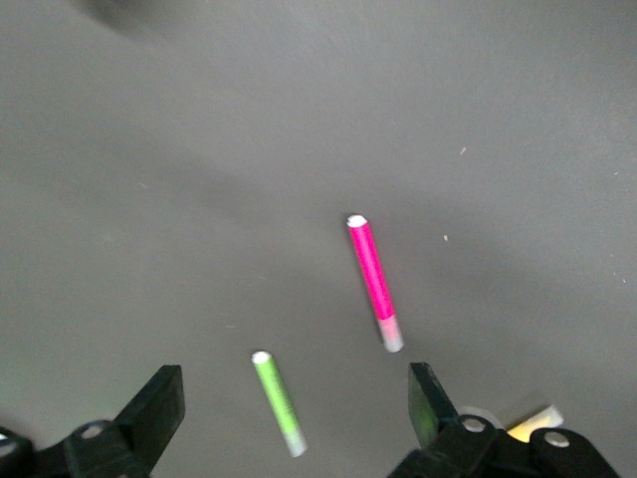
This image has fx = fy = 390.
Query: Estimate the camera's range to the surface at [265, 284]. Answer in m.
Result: 0.365 m from the camera.
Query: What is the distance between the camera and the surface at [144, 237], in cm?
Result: Depth: 36.8 cm.
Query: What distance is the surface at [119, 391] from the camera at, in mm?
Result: 445 mm, roughly.
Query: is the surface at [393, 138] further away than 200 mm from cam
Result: Yes.
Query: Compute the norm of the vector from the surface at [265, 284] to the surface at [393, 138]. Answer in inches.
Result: About 6.9 in, straight-line.
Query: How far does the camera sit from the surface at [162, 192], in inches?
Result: About 13.8 in from the camera.
